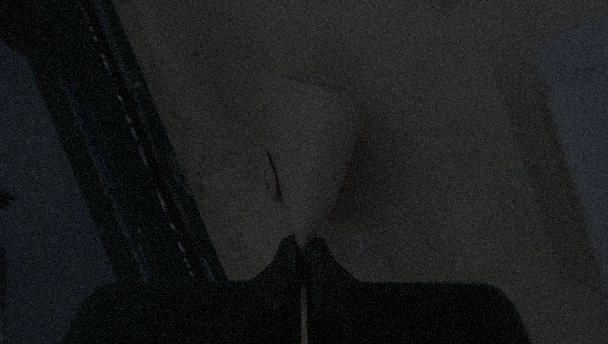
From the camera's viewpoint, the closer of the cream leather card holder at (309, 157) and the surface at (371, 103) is the cream leather card holder at (309, 157).
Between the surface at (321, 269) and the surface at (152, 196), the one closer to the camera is the surface at (321, 269).
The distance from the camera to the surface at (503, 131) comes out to 16 cm.
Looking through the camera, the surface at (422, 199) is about 18 cm away.
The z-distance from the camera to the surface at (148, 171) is 28 cm.
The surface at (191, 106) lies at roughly 25 cm from the camera.
